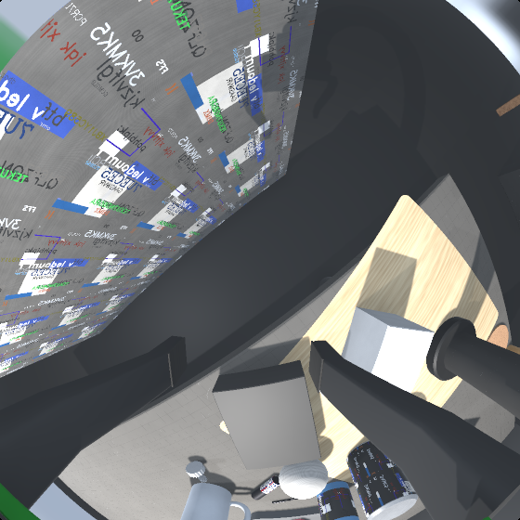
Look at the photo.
[request] how far the can seen at (376,477) from gripper fingers
A rough figure will do. Answer in a sentence.
[reply] That's about 258 mm.
[request] Find the gripper displacement, left-right and up-down in the camera view, that aligns it with the bolt. A rough figure will do. Tell me briefly.
[reply] 84 mm left and 248 mm down in the gripper frame.
[request] What's the left-right, up-down, front-back correction to get the jaws on the ball? A rough figure will do. Answer in a sentence.
[reply] That's 61 mm right, 210 mm down and 57 mm forward.
[request] Which way is the box seen at (268,415) from the gripper, left or right? Answer in a sentence.
[reply] Pretty sure it's right.
